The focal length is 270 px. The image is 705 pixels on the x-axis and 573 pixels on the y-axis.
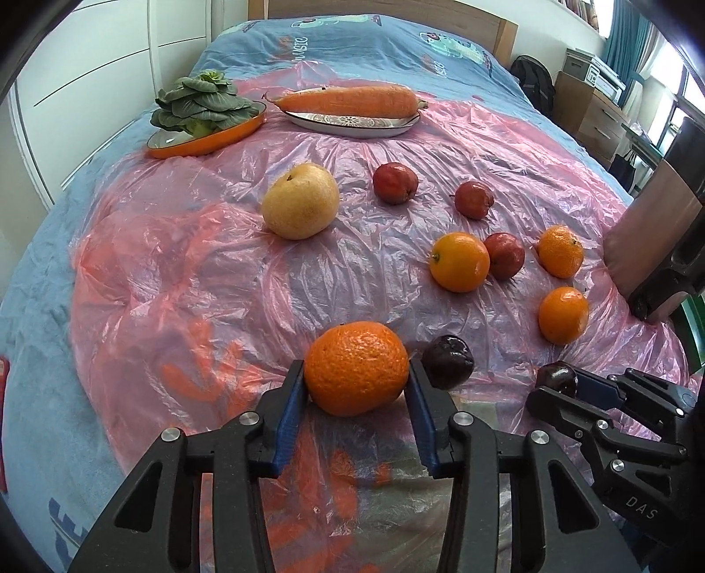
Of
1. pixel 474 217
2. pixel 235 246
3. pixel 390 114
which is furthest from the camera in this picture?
pixel 390 114

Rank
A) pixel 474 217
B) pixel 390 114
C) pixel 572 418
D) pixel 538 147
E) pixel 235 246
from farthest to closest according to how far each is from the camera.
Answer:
pixel 538 147, pixel 390 114, pixel 474 217, pixel 235 246, pixel 572 418

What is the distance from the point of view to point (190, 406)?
99 mm

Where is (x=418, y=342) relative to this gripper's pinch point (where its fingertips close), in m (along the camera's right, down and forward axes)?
(0.034, -0.012, 0.006)

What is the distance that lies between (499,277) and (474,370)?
2.93 inches

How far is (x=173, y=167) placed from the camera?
20.2cm

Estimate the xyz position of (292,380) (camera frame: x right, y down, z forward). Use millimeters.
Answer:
(-24, 32, 100)

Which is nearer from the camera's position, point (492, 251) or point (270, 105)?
point (492, 251)

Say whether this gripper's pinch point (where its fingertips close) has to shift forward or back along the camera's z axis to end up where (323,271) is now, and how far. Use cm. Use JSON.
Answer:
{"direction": "forward", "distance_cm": 2.4}

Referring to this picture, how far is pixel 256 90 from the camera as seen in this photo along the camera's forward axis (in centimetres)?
32.8

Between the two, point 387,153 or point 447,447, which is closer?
point 447,447

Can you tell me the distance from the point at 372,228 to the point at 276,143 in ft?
0.504

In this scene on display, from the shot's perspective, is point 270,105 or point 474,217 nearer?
point 474,217

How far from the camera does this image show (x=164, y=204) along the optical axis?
16.6 centimetres

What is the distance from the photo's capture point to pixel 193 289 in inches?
5.13

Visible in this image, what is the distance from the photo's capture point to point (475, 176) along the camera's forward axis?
229 mm

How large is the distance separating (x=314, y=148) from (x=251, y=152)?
0.205ft

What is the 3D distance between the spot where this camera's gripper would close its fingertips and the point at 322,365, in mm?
34

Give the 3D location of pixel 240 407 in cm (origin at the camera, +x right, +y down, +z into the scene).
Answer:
(-5.0, 4.9, 10.5)

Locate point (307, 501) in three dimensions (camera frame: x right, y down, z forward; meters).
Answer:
(-0.019, 0.085, 0.089)

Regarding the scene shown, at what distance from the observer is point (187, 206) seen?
0.166 m

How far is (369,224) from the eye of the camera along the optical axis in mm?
183

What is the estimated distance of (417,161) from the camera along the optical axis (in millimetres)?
238

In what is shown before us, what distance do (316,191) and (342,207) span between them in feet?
0.130

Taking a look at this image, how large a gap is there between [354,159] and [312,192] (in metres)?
0.103

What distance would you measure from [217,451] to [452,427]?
0.070 metres

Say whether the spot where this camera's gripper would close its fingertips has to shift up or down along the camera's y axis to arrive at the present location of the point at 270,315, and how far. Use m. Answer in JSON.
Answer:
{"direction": "up", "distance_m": 0.026}
